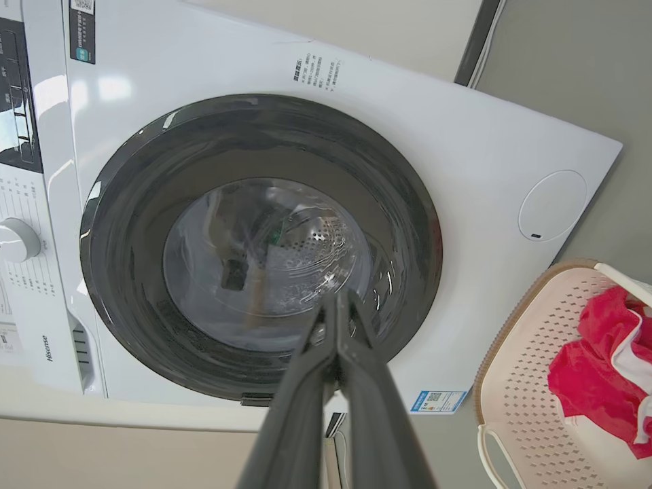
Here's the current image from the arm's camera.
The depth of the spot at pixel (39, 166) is 41.1 cm.
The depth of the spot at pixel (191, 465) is 133.1 cm.
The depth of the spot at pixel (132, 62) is 36.8 cm.
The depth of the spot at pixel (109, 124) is 39.2 cm.
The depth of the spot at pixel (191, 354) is 53.1 cm.
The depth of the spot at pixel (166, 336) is 50.9 cm.
